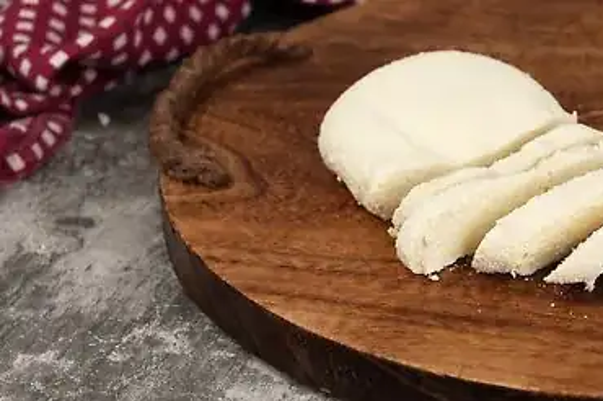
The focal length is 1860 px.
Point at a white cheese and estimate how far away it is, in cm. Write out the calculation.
Position in the image: (429, 123)
Edge pixels: (321, 155), (550, 93)
Size in pixels = sqrt((550 - 321)^2 + (155 - 93)^2) = 237 px
Actual size: about 9.5 cm
Distance from the camera = focal length * actual size / size in pixels = 1860 * 9.5 / 237 = 74.6 cm
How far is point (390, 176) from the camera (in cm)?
72.3
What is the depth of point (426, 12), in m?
0.91
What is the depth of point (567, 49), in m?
0.86
